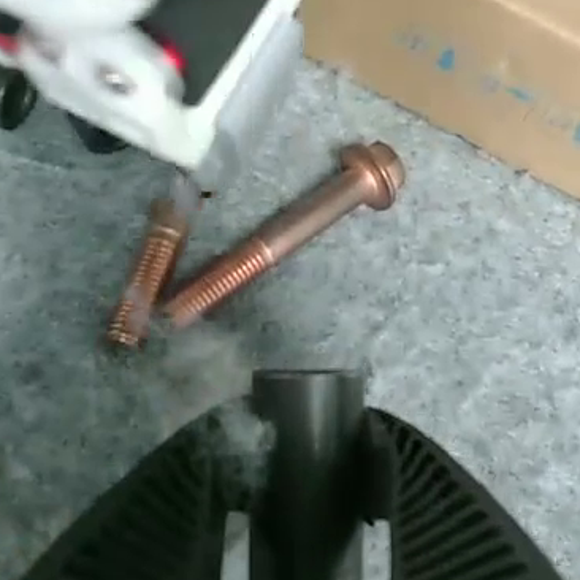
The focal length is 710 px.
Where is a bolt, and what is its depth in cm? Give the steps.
Pixel: (371, 176)
Endpoints: (184, 285), (398, 159)
Size in pixels = sqrt((398 - 184)^2 + (285 - 159)^2) = 248 px
Actual size: about 6.6 cm
Depth = focal length * actual size / size in pixels = 710 * 6.6 / 248 = 18.9 cm
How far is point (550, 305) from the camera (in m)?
0.203
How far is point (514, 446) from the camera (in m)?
0.182
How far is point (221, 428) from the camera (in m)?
0.113
